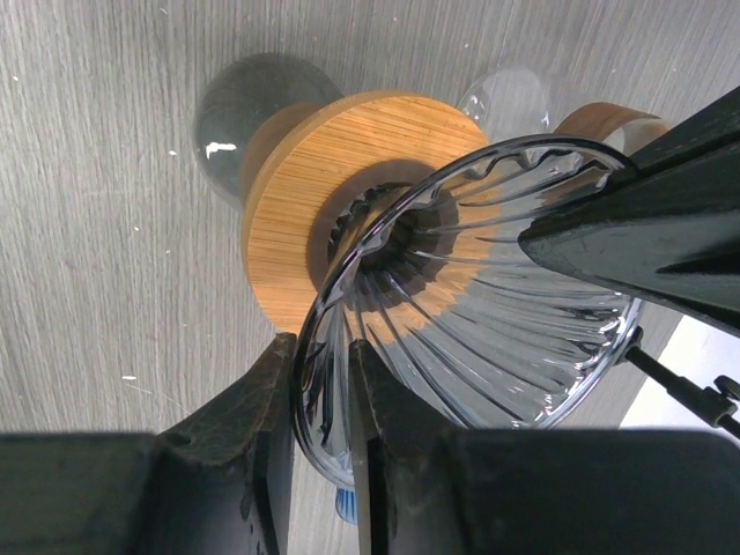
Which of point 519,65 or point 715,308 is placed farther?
point 519,65

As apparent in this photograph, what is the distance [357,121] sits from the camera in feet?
0.503

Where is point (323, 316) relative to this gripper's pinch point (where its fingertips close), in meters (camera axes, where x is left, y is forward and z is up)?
(-0.002, -0.016, 0.010)

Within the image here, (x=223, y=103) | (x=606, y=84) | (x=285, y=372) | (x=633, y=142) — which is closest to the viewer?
(x=285, y=372)

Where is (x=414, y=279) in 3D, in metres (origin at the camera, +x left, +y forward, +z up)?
(-0.015, 0.181, -0.001)

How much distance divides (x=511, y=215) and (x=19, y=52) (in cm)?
22.8

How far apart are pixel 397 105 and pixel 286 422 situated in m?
0.102

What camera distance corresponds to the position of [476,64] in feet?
1.065

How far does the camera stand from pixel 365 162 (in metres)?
0.161

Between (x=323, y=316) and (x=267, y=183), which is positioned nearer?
(x=323, y=316)

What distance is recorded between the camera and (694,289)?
5.04 inches

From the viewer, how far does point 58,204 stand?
0.838 feet

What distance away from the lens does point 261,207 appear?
0.156 m

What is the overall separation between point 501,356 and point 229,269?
0.201m

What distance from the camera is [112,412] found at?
0.337 meters

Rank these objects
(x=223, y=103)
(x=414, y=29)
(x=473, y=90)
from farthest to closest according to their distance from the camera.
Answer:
(x=473, y=90), (x=414, y=29), (x=223, y=103)

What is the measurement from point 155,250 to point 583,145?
244 mm

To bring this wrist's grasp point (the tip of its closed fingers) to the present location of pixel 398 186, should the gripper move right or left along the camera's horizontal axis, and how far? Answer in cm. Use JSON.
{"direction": "right", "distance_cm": 2.4}

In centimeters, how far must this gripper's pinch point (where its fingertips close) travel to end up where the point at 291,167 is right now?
5.5

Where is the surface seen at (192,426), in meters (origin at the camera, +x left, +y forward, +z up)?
(0.028, 0.078, -0.024)

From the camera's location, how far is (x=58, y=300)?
281mm

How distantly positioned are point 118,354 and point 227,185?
134 mm

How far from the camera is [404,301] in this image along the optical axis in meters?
0.178

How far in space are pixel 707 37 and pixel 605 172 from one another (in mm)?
362

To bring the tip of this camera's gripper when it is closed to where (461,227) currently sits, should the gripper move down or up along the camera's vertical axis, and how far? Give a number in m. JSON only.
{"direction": "up", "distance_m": 0.037}

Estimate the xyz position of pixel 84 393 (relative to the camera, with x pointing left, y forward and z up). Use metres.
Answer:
(0.191, 0.320, -0.078)

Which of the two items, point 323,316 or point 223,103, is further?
point 223,103
